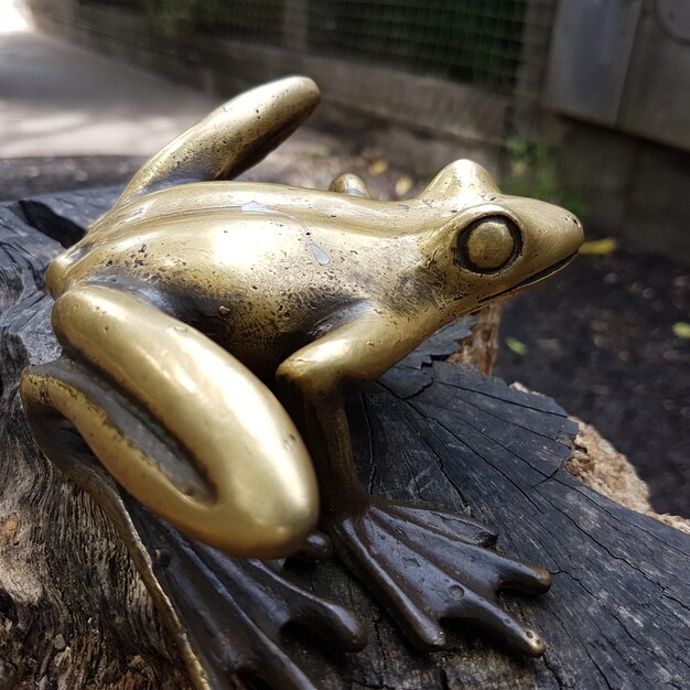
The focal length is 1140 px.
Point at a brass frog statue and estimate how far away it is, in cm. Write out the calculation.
Position in the image: (286, 351)
Opposite edges: (136, 179), (541, 650)
Apparent size = √((541 - 136)² + (650 - 179)²) = 621 px
Real size ≈ 20.0 cm
Depth = focal length × real size / apparent size = 1140 × 20.0 / 621 = 36.7 cm
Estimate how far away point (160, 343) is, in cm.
32.4
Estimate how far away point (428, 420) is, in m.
0.444
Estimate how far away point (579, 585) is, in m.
0.375
